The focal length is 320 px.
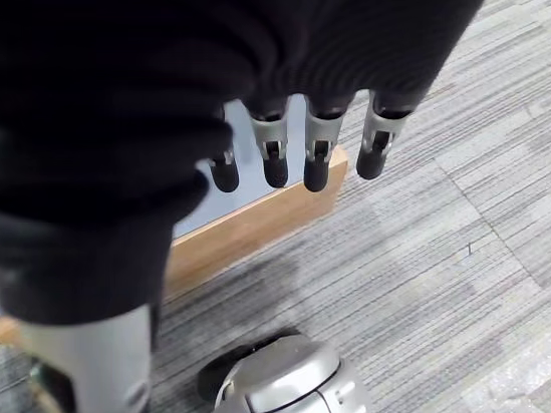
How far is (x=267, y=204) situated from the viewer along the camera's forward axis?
1.320 ft

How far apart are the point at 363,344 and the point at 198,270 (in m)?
0.28

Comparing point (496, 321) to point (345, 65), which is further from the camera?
point (496, 321)

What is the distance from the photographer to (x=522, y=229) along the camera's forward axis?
1.746 ft

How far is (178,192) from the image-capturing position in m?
0.07

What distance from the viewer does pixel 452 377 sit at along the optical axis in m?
0.46

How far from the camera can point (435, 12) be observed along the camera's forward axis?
6.8 cm

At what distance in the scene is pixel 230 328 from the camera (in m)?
0.50

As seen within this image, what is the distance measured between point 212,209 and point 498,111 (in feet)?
1.94

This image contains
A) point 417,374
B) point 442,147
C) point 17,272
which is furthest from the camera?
point 442,147

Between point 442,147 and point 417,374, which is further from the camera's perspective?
point 442,147

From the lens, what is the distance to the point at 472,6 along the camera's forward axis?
2.75 inches

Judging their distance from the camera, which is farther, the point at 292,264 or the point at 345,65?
the point at 292,264

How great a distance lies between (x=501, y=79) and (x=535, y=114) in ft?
0.31

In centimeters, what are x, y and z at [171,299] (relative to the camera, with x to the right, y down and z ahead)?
(-17.3, 15.4, 51.3)

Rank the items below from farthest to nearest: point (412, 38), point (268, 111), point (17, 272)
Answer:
point (268, 111), point (412, 38), point (17, 272)

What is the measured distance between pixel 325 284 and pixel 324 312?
0.04 m

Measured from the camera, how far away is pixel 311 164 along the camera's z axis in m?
0.18

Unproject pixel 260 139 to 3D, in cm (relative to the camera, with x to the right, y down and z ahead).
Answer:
(-0.7, -3.2, 15.1)

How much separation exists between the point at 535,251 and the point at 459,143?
22.2 centimetres

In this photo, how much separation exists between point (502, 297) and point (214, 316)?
462 millimetres

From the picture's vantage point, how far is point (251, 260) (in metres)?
0.53

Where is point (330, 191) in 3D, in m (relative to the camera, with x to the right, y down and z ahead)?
(0.082, -0.021, 0.469)
